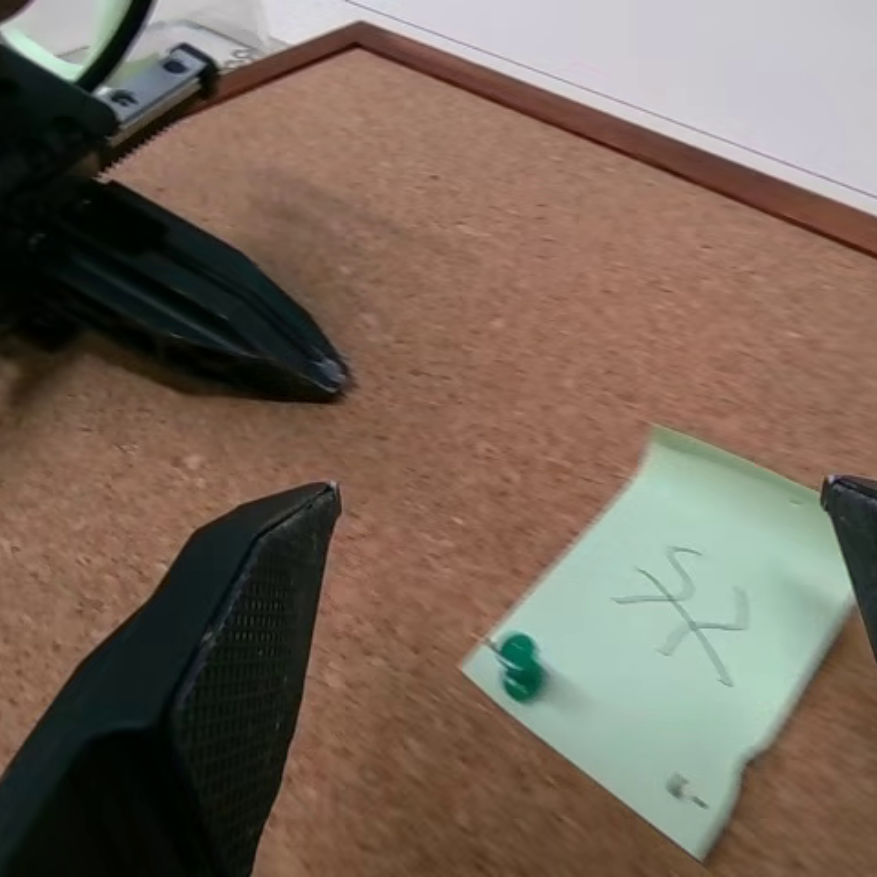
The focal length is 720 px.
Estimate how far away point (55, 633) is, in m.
0.141
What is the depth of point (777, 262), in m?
0.212
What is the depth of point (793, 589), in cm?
14.2
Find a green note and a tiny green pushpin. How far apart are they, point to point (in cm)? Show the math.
Green note: at (680, 629), depth ≈ 13.8 cm
Tiny green pushpin: at (517, 649), depth ≈ 12.7 cm
Difference in the image plane ≈ 3.1 cm
Depth difference = 13.8 - 12.7 = 1.1 cm
Total distance = sqrt(difference in the image plane^2 + depth difference^2) = sqrt(3.1^2 + 1.1^2) = 3.3 cm
